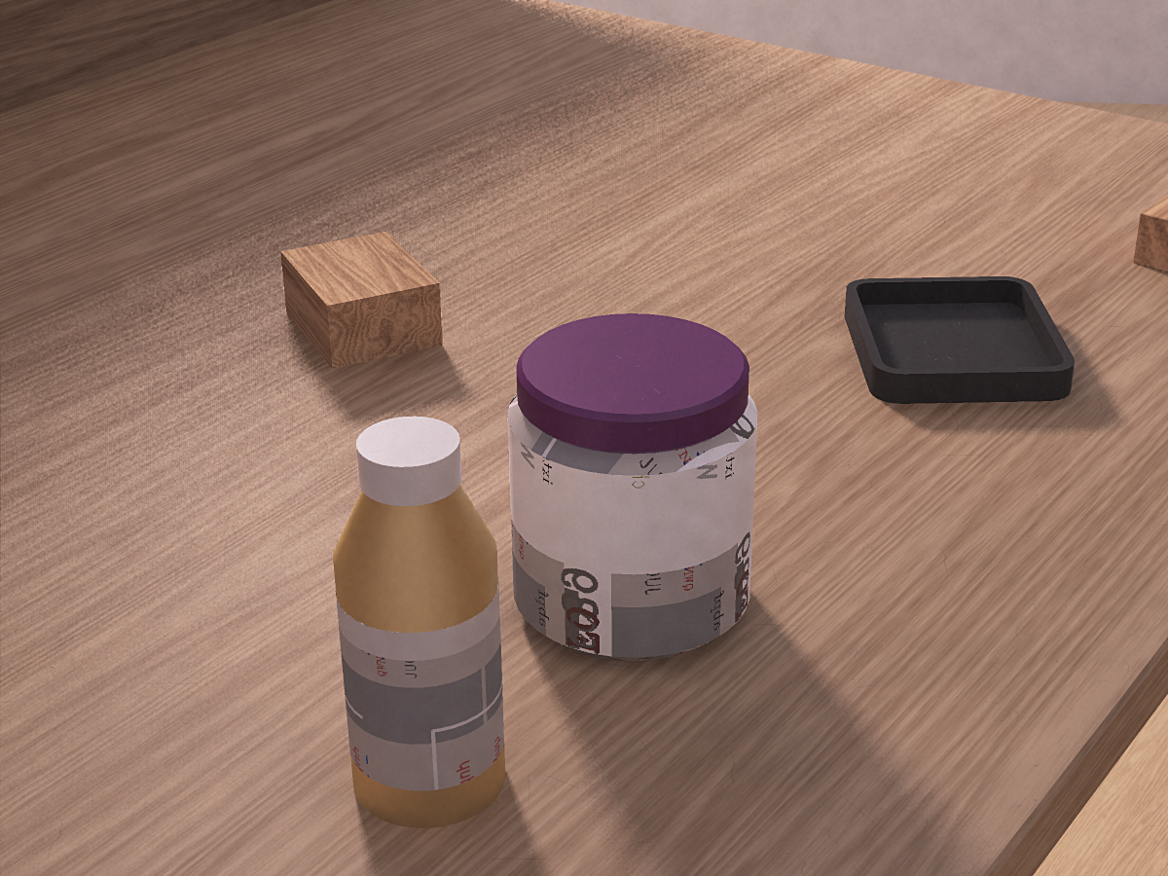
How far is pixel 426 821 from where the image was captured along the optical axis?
571mm

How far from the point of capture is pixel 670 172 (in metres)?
1.060

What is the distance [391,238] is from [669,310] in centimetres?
14.0

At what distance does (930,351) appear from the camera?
2.789ft

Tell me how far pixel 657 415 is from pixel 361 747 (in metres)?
0.142

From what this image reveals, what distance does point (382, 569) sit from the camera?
531 mm

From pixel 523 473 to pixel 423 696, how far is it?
10.7 centimetres

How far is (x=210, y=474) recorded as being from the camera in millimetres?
764

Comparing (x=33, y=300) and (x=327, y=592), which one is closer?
(x=327, y=592)

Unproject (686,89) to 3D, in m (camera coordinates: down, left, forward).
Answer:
(-0.226, -0.067, 1.190)

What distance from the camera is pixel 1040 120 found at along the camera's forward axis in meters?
1.132

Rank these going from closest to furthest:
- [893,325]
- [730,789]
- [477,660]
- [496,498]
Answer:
[477,660] < [730,789] < [496,498] < [893,325]

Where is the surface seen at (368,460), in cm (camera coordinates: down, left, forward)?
(0.7, 6.1, 52.4)

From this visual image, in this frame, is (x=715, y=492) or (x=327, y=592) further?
(x=327, y=592)

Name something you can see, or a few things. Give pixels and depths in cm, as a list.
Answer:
- tray (957, 341): 86.0 cm
- block (361, 299): 83.7 cm

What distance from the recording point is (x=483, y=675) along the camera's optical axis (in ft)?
1.824

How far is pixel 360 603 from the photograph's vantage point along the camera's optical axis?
53.7 centimetres

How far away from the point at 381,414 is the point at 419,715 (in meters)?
0.277
